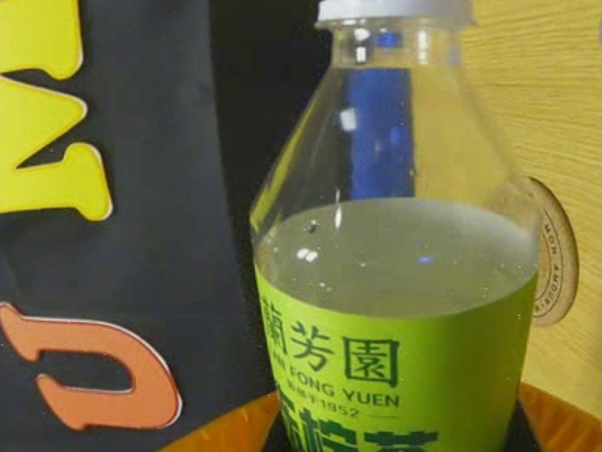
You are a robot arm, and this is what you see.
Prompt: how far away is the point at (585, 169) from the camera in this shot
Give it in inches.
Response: The camera is 9.0 inches from the point at (585, 169).

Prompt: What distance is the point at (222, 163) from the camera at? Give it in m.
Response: Roughly 0.568 meters from the viewpoint.

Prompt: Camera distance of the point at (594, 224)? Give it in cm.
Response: The camera is 22.6 centimeters from the point at (594, 224).

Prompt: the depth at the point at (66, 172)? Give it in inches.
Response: Approximately 22.2 inches.

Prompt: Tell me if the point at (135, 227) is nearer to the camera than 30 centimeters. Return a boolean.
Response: false

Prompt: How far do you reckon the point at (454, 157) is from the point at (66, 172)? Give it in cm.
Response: ~58.0 centimeters

